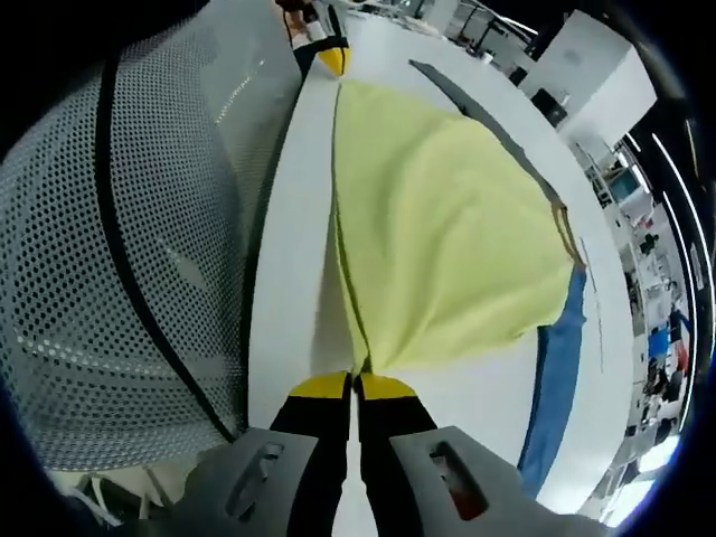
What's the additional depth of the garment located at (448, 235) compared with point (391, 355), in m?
0.05 m farther.

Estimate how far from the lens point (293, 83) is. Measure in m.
Roughly 0.25 m from the viewpoint.

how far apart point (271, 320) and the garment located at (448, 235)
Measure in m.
Around 0.16 m.

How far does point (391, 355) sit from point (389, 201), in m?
Estimated: 0.12 m.

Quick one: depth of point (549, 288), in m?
Looks like 0.21 m.

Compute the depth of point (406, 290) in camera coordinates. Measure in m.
Estimated at 0.17 m.

